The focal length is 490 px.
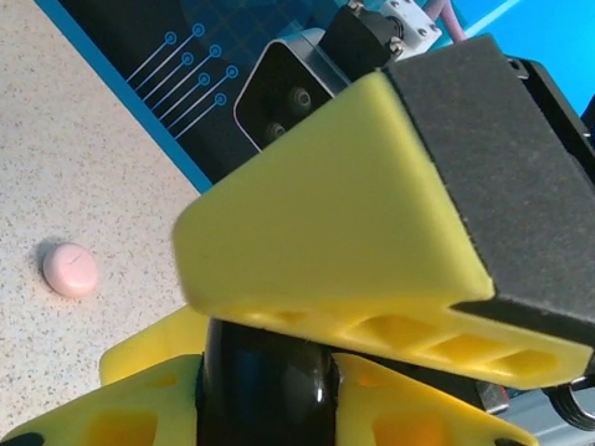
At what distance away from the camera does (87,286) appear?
0.400m

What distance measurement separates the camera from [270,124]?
6.95 inches

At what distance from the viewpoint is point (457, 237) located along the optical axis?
0.186 feet

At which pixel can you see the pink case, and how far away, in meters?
[70, 270], 0.391 meters

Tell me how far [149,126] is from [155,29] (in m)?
0.137

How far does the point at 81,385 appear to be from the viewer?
367mm

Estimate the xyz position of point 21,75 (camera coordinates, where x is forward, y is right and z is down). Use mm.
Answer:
(500, -302, -162)

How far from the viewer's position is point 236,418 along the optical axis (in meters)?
0.069

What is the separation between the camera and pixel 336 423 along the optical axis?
0.075m

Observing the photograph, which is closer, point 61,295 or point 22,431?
point 22,431

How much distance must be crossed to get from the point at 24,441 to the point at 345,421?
0.147ft

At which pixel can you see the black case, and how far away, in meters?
(266, 405), 0.069 meters

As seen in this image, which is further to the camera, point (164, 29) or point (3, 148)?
point (164, 29)

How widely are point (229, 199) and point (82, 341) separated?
0.377m

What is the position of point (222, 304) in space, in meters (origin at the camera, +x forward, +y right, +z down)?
(0.064, -0.010, 0.011)

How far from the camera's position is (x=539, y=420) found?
1.405 feet

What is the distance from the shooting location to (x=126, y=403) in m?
0.072

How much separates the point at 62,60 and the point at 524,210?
2.098 ft

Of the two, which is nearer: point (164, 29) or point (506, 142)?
point (506, 142)
